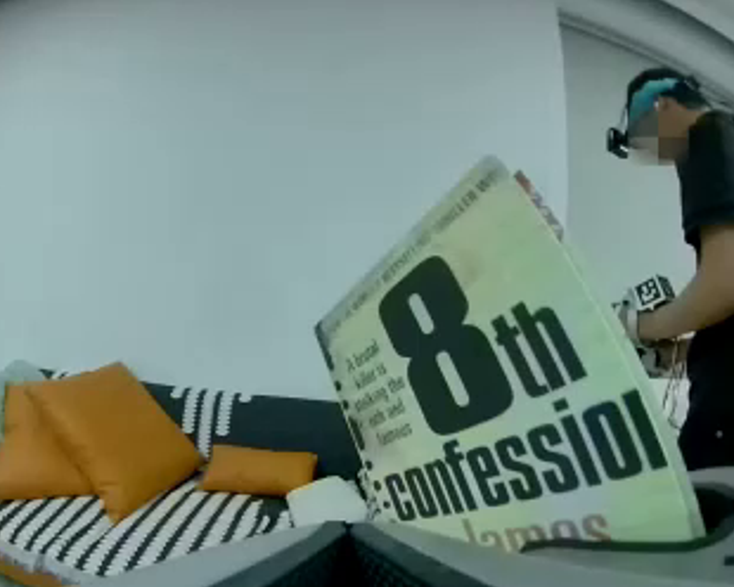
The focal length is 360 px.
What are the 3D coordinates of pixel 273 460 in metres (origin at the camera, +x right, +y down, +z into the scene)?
(-0.300, 0.533, 1.040)

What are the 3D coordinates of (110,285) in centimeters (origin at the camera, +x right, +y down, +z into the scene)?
(-101.7, -6.2, 124.0)

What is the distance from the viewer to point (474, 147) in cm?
129.5

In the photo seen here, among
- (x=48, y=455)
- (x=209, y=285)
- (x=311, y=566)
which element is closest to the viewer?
(x=311, y=566)

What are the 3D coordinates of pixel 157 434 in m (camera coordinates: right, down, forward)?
(-0.701, 0.454, 1.016)

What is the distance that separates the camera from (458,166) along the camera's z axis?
50.81 inches

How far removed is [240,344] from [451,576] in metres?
1.280

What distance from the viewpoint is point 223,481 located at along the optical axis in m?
0.963

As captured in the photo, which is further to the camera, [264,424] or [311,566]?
[264,424]

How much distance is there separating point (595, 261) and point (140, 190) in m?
1.821

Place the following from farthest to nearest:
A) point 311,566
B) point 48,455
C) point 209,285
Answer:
point 209,285, point 48,455, point 311,566

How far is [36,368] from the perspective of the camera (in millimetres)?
1193

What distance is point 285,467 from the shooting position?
102.2 cm

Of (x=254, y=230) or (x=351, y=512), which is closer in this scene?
(x=351, y=512)

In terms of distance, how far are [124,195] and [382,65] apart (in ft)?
3.676

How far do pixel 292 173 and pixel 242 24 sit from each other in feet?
2.419

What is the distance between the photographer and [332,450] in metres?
1.140

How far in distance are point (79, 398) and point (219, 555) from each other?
48.79 inches

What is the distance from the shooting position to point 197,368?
1.235 meters

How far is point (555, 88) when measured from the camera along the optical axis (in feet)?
4.309

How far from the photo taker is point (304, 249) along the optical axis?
4.144ft

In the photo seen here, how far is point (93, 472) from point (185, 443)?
1.095 feet
